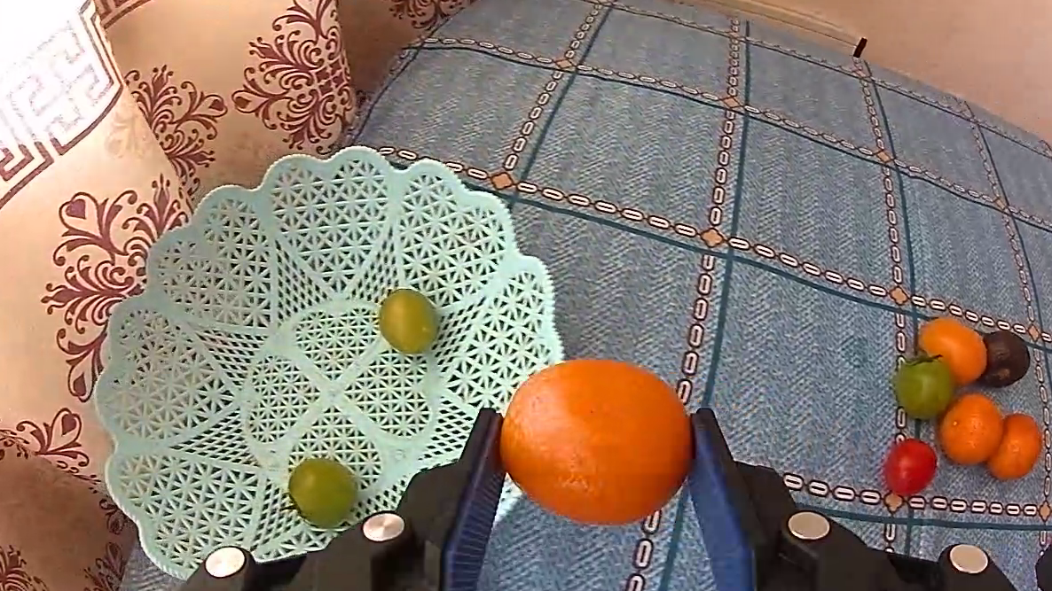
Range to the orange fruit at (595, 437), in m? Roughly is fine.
0.11
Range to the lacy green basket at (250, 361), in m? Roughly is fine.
0.24
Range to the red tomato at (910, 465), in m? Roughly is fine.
0.23
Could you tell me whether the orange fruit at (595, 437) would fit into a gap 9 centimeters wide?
Yes
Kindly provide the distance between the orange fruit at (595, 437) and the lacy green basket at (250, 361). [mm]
223
